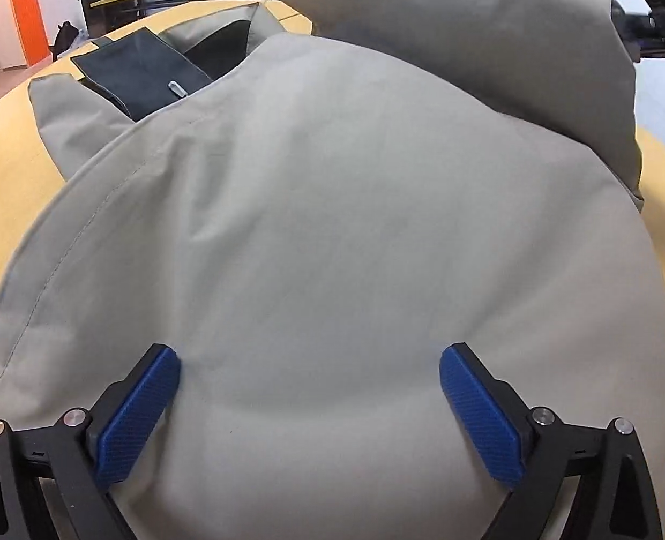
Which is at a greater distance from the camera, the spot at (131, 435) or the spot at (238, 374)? the spot at (238, 374)
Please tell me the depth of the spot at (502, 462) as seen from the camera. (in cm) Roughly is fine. 7 cm
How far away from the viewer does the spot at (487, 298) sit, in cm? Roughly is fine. 13 cm
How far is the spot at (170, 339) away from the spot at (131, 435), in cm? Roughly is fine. 5 cm
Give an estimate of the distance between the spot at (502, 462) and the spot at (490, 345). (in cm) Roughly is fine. 6 cm
